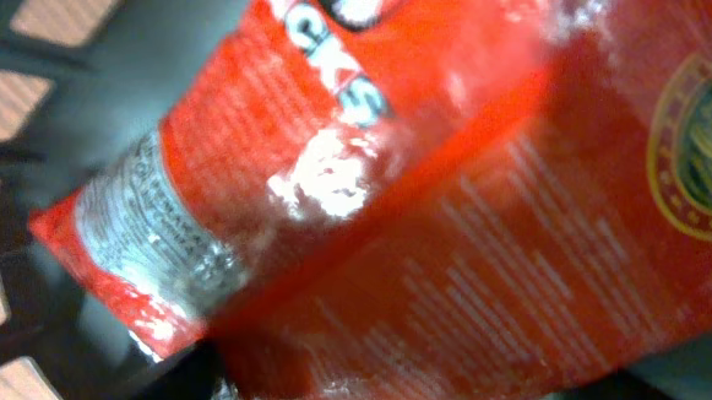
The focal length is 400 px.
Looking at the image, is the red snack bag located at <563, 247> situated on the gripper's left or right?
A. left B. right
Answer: B
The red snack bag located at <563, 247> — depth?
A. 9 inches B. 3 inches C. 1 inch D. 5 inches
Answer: B
